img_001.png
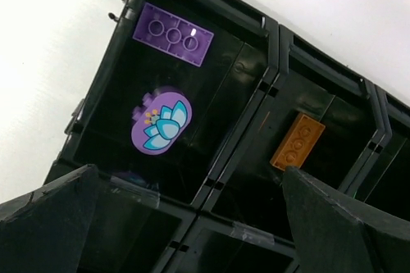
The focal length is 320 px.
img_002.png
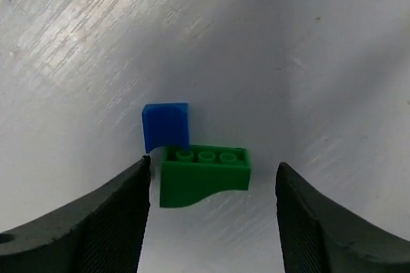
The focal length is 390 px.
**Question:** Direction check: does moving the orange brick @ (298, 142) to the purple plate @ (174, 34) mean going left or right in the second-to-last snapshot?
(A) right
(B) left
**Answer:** (B) left

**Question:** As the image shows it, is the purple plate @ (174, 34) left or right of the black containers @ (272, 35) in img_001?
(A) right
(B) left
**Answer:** (B) left

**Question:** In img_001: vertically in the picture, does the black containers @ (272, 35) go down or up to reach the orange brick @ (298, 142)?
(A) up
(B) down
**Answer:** (B) down

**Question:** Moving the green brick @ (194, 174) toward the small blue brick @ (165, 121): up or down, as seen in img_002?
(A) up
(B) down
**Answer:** (A) up

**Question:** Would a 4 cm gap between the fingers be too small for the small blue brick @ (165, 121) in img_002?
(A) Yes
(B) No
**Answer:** (B) No

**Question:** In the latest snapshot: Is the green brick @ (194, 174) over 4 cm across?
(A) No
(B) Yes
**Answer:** (A) No

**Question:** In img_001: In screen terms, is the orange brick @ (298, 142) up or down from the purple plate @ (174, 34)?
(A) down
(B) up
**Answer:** (A) down

